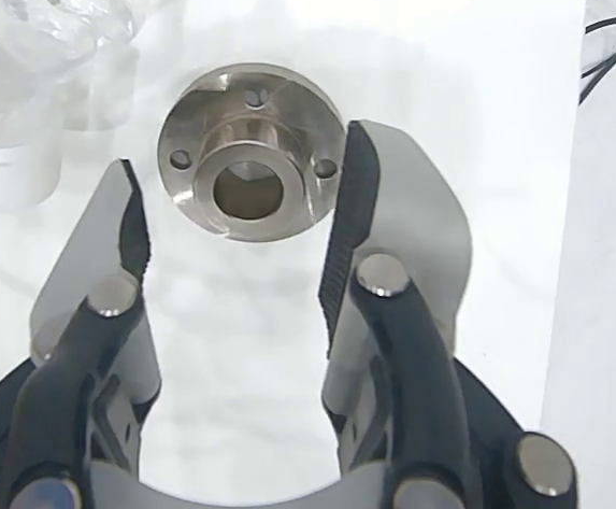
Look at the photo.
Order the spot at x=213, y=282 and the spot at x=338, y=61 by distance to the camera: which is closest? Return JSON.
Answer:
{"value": "spot at x=338, y=61"}
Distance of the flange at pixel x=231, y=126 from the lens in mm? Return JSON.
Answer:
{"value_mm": 135}
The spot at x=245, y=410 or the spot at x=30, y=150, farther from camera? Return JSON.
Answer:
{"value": "spot at x=245, y=410"}
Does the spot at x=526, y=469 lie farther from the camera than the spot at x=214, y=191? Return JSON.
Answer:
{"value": false}
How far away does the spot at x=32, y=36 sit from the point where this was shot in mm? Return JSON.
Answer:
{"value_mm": 107}
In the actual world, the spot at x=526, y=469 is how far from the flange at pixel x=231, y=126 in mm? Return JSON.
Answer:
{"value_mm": 97}
